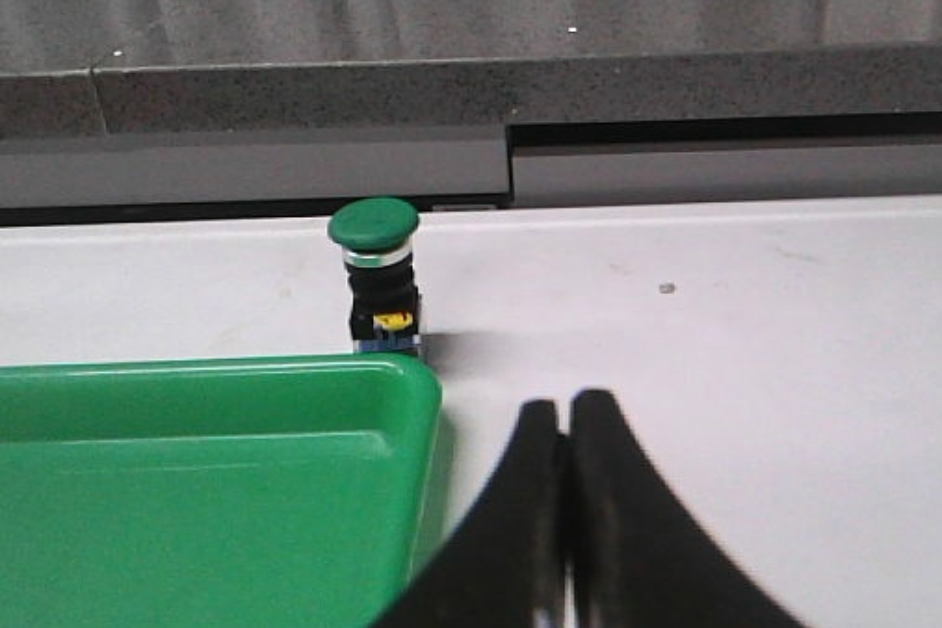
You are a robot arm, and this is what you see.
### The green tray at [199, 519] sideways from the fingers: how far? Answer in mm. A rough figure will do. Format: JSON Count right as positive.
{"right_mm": -140}

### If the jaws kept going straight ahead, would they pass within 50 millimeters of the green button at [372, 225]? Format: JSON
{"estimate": false}

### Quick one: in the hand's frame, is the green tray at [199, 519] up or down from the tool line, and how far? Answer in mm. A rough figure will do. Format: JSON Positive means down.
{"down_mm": 159}

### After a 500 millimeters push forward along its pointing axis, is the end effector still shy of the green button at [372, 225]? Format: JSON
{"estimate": false}

